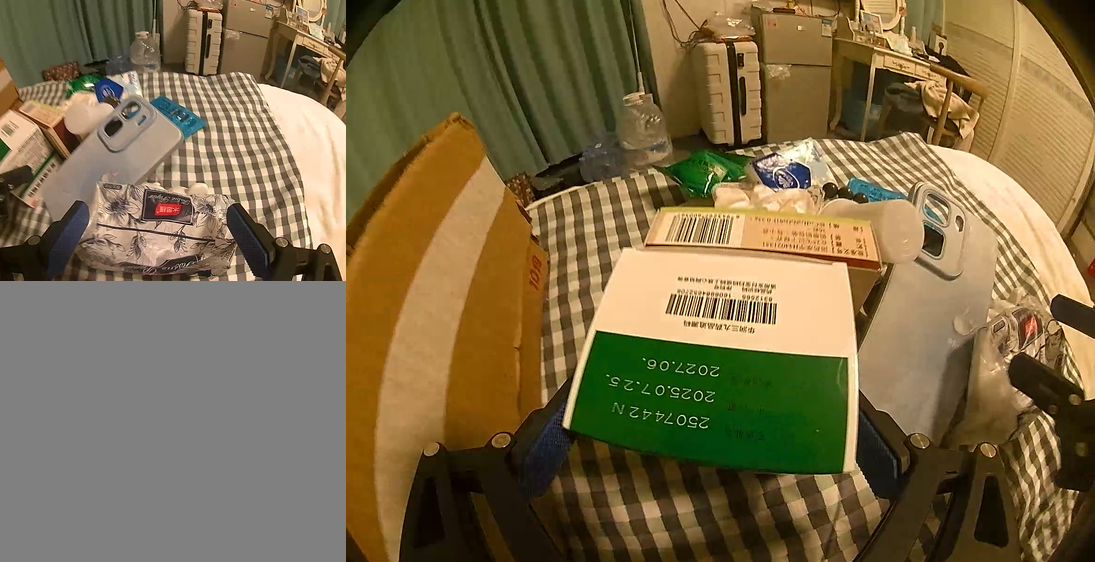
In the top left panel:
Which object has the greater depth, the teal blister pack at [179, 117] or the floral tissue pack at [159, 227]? The teal blister pack
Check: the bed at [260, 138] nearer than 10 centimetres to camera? No
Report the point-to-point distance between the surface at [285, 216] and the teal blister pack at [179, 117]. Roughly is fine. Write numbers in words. Eighteen centimetres
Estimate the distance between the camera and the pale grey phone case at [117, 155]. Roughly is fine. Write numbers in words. Sixteen centimetres
